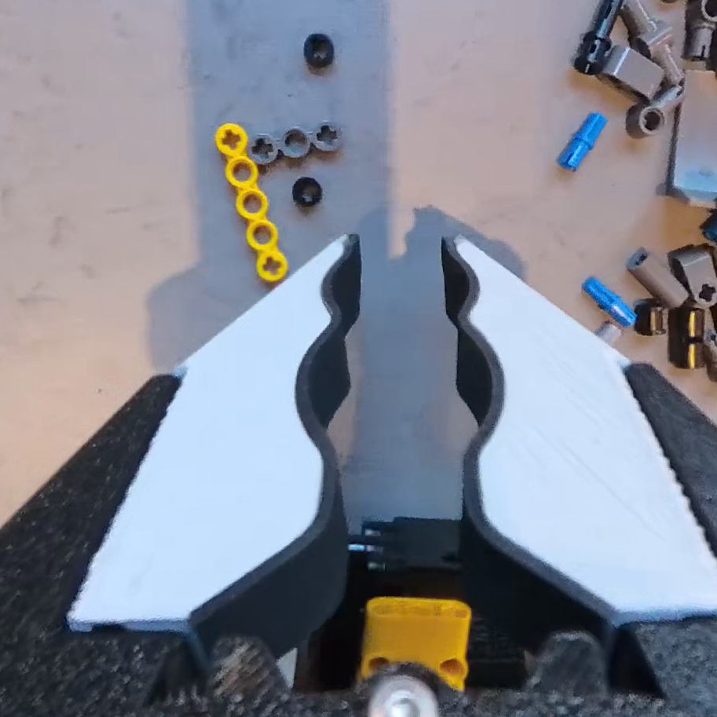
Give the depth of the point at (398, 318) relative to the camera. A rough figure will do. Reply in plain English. From the viewpoint of this photo, the point at (398, 318) is 17 cm away.
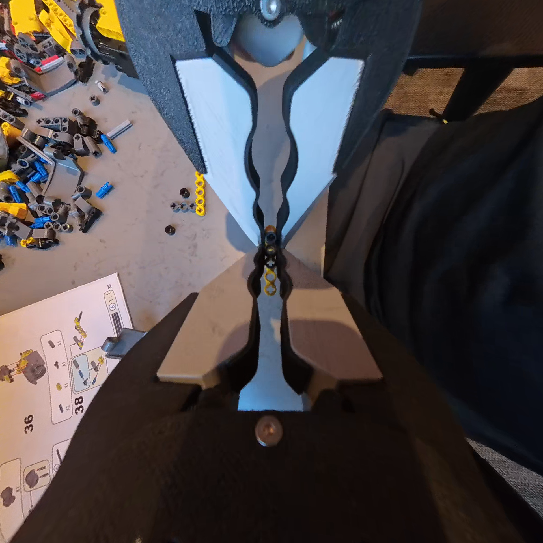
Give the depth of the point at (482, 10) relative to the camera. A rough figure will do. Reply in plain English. From the viewpoint of this photo, the point at (482, 10) is 23 cm away.
